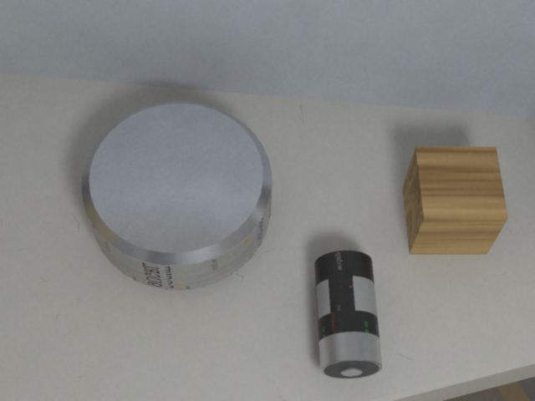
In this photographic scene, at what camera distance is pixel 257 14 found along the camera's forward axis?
38.1 cm

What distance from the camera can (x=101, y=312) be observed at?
375 millimetres

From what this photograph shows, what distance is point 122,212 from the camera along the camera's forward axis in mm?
360

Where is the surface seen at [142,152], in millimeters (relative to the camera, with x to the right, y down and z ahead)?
(-56, -22, 375)

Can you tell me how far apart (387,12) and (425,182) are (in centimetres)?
7.8

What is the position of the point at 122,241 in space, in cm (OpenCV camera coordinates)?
(-6.2, 1.7, 35.4)

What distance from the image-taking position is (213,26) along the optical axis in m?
0.391

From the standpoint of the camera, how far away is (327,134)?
42.4cm

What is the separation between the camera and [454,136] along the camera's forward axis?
0.425 m

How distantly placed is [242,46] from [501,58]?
123 millimetres

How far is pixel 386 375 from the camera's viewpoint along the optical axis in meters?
0.364

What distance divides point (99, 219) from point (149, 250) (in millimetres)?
27

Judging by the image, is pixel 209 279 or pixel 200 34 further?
pixel 200 34

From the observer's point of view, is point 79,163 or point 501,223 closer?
point 501,223

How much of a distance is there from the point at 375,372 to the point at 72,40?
0.215 m

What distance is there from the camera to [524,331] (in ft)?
1.230

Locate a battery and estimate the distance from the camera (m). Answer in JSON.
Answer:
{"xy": [347, 315], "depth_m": 0.349}
